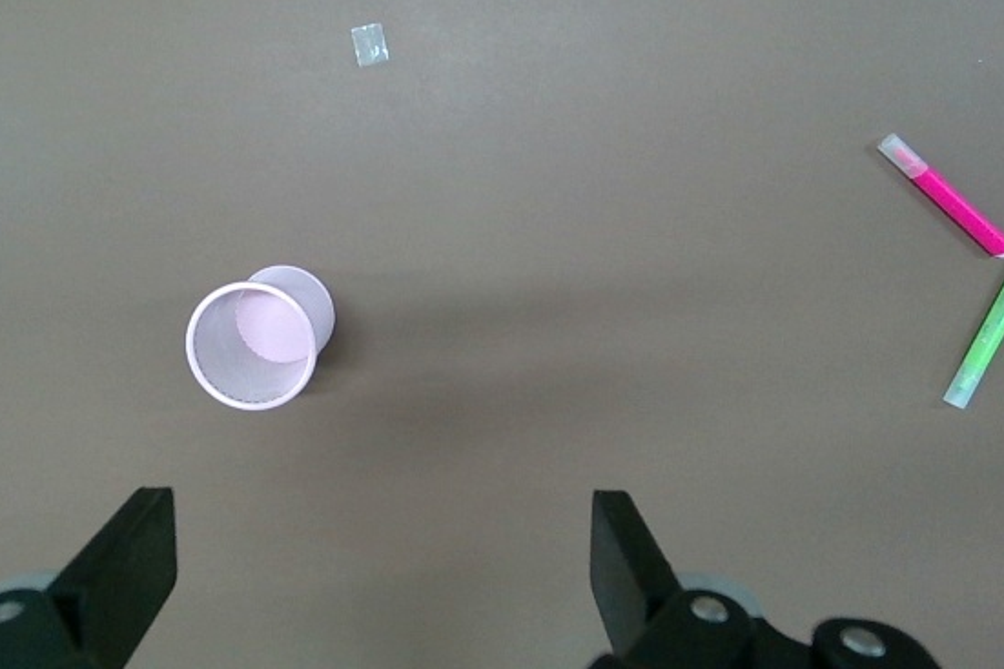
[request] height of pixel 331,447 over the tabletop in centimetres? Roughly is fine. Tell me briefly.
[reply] It's 0 cm up.
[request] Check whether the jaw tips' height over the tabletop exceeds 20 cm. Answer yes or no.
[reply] yes
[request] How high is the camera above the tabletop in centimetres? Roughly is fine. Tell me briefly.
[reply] It's 55 cm up.
